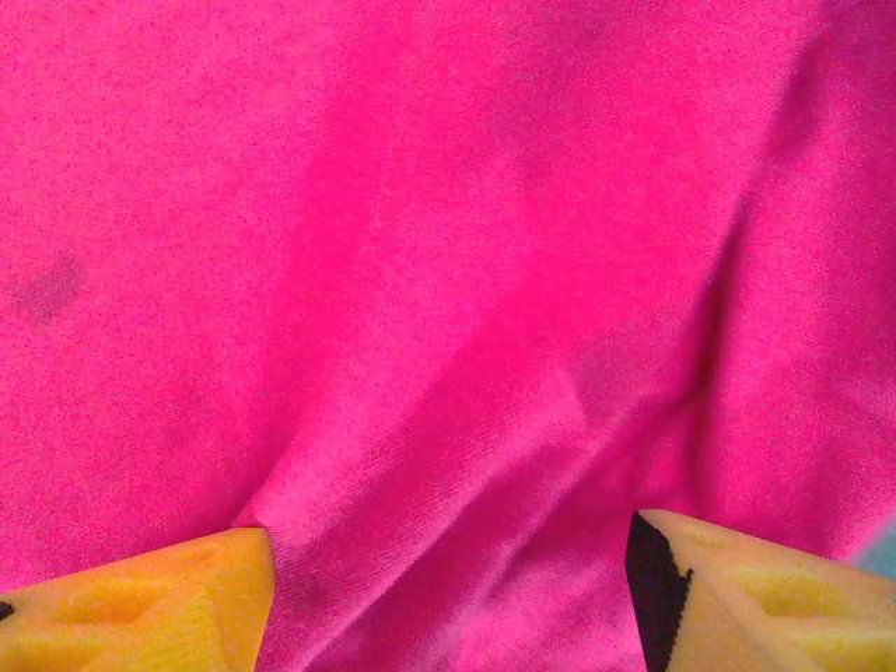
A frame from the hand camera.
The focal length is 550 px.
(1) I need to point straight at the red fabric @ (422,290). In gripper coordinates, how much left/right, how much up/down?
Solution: 5 millimetres left, 36 millimetres up
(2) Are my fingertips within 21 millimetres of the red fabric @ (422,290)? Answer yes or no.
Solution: no
